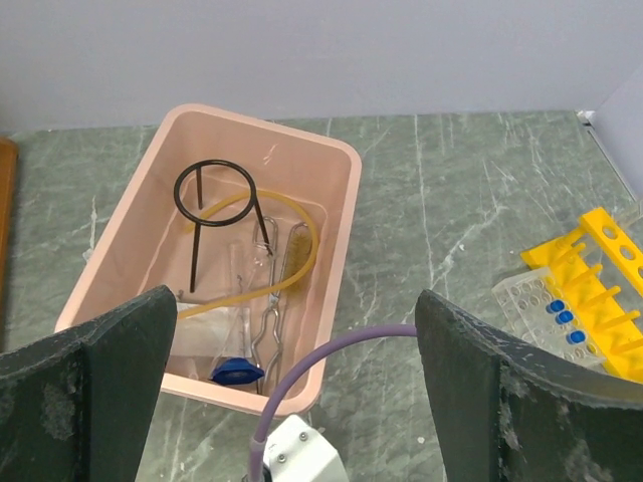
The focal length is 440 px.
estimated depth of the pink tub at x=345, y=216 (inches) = 16.8
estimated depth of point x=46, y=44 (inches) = 19.2
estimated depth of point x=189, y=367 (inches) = 18.1
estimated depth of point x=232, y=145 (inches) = 19.4
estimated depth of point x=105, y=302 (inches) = 15.2
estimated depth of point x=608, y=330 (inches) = 22.5
